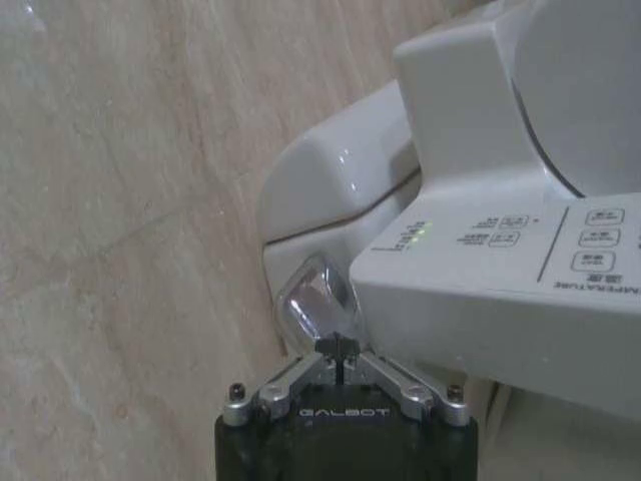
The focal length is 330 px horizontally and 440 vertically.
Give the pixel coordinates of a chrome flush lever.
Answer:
[318,302]

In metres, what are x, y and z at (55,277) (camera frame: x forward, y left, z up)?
(0.244, 0.202, -0.017)

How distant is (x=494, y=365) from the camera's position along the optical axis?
0.432 feet

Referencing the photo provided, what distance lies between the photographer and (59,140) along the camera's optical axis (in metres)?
0.261

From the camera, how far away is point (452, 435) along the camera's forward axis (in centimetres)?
11.1

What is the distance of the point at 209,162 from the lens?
336mm

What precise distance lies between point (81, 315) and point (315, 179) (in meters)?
0.198

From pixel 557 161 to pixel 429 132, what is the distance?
0.242 ft

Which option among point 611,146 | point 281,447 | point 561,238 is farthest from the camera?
point 611,146

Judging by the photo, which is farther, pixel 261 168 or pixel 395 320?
pixel 261 168

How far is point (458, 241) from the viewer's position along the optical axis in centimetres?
16.3

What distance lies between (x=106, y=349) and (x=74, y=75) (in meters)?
0.177

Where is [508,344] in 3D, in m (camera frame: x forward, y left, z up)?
(0.124, -0.071, -0.028)

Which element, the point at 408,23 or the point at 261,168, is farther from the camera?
the point at 408,23

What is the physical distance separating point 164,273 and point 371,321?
0.669 feet

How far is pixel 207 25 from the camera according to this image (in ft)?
1.195

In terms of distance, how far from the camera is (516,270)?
12.8 cm

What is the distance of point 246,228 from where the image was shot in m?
0.348
